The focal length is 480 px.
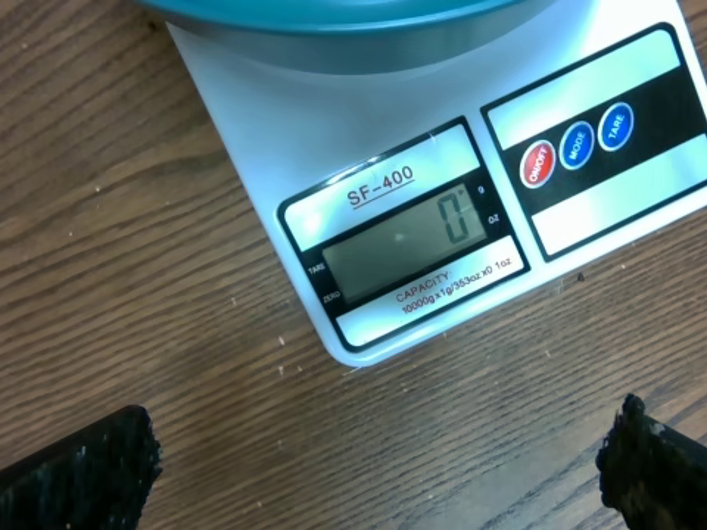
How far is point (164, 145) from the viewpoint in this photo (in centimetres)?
18.1

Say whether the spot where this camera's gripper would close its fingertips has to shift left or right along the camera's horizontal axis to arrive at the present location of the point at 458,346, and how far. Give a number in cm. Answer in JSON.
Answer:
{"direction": "right", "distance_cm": 3.2}

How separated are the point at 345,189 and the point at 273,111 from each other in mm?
34

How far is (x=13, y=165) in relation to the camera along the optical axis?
0.18 m

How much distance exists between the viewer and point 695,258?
6.59 inches

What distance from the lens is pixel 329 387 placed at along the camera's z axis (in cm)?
17.7

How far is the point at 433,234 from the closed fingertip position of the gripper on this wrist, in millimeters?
79

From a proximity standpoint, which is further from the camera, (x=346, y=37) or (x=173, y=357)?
(x=173, y=357)

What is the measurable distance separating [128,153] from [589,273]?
0.17 meters

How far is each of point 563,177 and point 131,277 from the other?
157mm

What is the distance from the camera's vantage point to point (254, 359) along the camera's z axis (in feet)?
0.59

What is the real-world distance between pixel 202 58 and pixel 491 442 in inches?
6.55

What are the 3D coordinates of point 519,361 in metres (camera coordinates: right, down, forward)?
(0.061, 0.036, 0.173)

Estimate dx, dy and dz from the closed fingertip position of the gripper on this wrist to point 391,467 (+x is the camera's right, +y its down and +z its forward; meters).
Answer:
(0.007, 0.041, 0.081)

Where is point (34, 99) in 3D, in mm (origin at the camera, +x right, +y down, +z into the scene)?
(-117, -61, 184)

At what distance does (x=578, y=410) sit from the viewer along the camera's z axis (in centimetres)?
17.1

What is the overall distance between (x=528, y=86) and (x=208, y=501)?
0.608 feet

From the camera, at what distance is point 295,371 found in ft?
0.58

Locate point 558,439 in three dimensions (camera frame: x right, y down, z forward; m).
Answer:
(0.077, 0.065, 0.172)

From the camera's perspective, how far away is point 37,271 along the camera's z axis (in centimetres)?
18.4

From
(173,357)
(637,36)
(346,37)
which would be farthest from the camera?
(173,357)

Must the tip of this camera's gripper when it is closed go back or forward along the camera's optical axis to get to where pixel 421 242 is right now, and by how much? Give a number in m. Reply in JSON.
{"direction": "forward", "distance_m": 0.063}

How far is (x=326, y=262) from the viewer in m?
0.16

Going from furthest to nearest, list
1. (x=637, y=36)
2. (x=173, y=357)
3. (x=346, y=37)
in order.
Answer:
(x=173, y=357), (x=637, y=36), (x=346, y=37)

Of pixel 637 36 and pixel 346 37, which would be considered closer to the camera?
pixel 346 37

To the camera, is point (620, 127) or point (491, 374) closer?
point (620, 127)

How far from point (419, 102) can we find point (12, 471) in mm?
135
